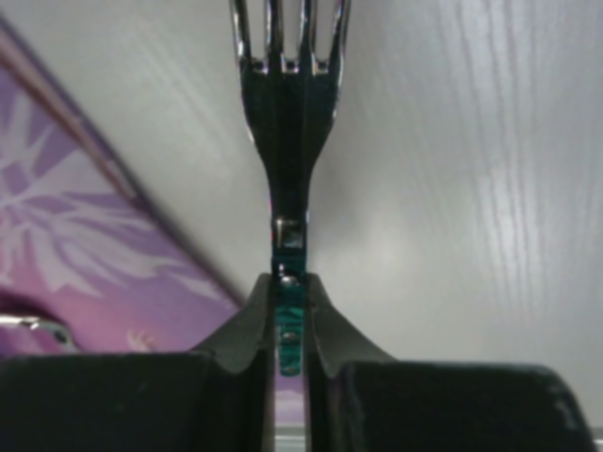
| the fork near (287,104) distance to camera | 9.4 centimeters. |
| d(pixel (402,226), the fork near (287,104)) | 7.0 centimeters. |
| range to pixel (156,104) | 11.4 centimeters. |
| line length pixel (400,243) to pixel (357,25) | 8.4 centimeters. |
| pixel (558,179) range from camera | 11.7 centimeters. |
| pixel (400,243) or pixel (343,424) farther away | Pixel (400,243). |
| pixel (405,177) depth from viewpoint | 12.3 centimeters. |
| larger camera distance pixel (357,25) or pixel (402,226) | Pixel (402,226). |
